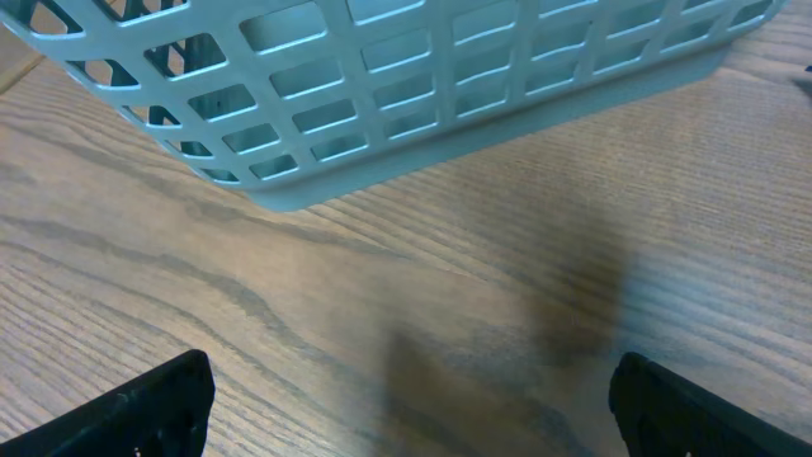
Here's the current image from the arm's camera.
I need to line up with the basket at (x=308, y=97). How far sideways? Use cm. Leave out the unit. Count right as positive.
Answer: -3.9
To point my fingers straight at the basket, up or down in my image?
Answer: up
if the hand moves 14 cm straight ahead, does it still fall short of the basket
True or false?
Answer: false
